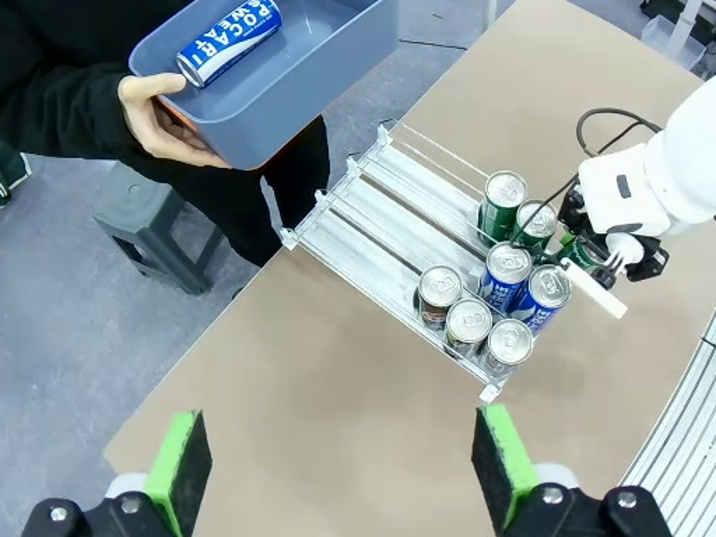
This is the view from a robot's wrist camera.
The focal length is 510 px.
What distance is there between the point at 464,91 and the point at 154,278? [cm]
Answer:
136.8 centimeters.
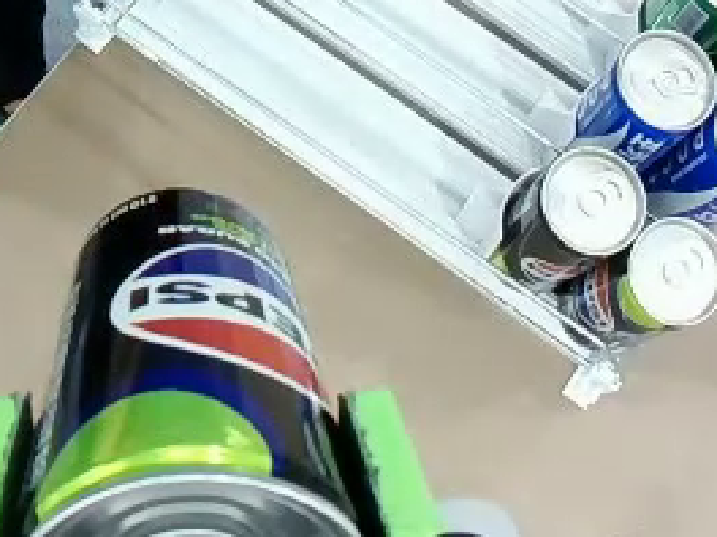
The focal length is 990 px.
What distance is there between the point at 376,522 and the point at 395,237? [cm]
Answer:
44.9 centimeters.
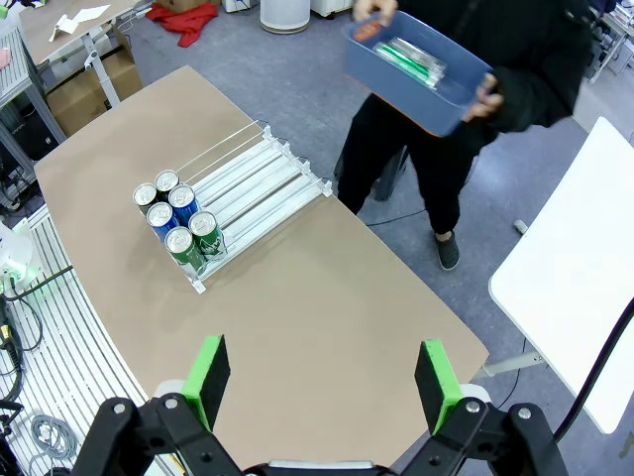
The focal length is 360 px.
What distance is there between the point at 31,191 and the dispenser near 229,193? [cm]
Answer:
180.0 centimeters.
